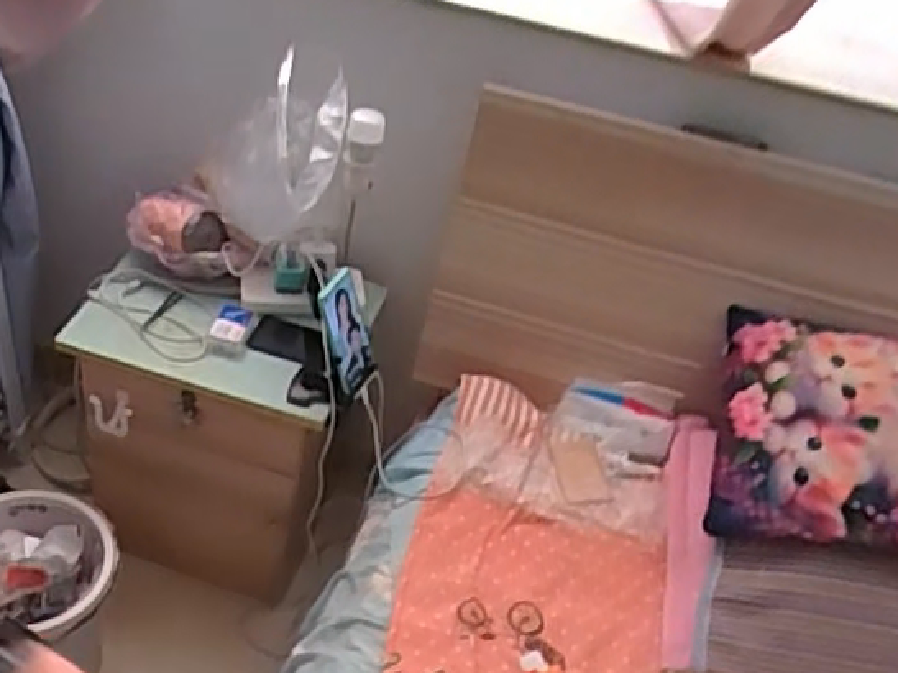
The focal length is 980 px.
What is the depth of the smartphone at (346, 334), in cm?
140.9
